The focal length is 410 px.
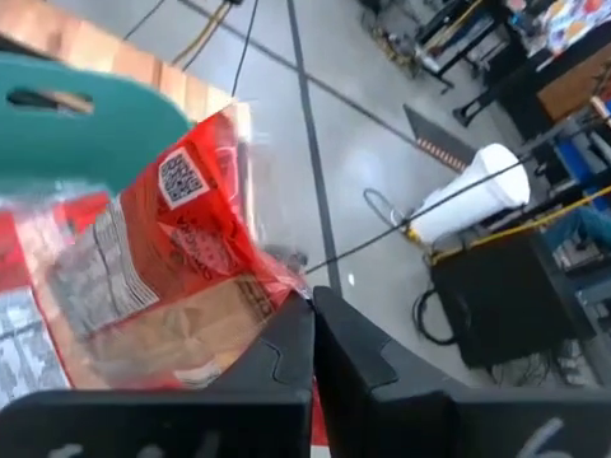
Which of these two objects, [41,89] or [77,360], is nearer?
[77,360]

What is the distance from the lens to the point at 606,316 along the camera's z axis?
2147 millimetres

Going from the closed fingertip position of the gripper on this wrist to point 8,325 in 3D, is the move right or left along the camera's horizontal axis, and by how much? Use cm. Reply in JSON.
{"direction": "left", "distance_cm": 17.3}

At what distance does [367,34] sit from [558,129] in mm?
2185

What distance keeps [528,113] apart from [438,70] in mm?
1379

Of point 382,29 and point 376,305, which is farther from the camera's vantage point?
point 382,29

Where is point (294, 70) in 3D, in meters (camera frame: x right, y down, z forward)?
(-0.075, -1.032, 2.704)

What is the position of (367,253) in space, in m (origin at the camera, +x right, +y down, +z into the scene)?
(0.304, 0.124, 2.109)

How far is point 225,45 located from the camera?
2.370 meters

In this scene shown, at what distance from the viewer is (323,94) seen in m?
2.754

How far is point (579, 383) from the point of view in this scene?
2140 mm

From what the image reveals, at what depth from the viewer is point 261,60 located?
2.512 meters

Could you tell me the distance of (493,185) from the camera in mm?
2196

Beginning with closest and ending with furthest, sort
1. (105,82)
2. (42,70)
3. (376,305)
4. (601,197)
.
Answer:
(42,70) < (105,82) < (376,305) < (601,197)

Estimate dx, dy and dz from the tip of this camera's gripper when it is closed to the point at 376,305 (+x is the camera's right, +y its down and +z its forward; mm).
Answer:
(319, 336, 1831)

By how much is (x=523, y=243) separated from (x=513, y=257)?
8.0 cm

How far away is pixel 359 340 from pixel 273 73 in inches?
103.81

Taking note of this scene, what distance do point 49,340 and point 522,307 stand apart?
212.2 centimetres

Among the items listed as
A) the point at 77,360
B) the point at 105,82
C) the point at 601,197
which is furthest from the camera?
the point at 601,197

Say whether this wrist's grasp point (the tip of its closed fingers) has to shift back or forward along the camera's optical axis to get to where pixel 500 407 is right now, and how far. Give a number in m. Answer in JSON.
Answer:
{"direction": "back", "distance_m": 0.073}

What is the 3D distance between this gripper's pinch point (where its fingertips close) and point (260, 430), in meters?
0.075

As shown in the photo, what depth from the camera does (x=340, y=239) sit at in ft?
6.761

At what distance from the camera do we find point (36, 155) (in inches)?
12.51

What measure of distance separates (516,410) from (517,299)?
221.1 cm

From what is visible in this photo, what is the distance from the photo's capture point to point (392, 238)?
2338 mm

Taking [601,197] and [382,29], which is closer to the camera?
[601,197]

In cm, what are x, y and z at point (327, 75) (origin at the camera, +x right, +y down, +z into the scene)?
(15.2, -108.4, 294.9)
